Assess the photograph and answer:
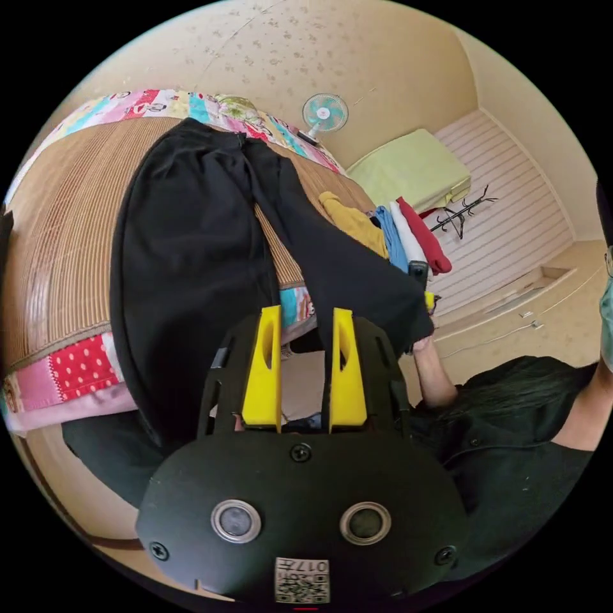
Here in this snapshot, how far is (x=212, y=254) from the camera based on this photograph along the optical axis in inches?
11.23

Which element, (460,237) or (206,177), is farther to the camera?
(460,237)

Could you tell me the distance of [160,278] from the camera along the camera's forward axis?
21.6 centimetres

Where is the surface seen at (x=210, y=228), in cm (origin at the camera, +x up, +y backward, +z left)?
(16.4, -30.1, 19.5)

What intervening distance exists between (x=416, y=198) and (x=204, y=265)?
2369mm

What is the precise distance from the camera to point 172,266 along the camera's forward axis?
0.235 m

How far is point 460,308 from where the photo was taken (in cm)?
204.3

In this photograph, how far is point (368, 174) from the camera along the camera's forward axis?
190.1cm

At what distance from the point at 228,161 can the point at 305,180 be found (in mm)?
435

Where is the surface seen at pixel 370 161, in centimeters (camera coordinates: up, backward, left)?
(200.4, -182.7, -79.3)

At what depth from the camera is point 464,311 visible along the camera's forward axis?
6.374 ft

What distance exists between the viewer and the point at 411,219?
0.730 meters

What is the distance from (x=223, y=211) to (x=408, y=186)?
91.18 inches

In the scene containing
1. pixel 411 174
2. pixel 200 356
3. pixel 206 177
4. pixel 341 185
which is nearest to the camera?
pixel 200 356

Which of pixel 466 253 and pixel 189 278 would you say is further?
pixel 466 253

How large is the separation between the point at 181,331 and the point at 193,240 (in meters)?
0.167

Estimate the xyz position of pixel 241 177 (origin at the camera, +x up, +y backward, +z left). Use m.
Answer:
(0.366, -0.392, 0.187)

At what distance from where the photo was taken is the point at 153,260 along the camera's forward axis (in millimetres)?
216

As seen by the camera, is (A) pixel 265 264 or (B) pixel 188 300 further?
(A) pixel 265 264

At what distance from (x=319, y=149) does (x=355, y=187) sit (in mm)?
511

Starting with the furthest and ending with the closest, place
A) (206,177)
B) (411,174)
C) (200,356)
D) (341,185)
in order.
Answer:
1. (411,174)
2. (341,185)
3. (206,177)
4. (200,356)

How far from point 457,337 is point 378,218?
1362mm

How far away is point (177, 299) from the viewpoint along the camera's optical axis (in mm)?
226
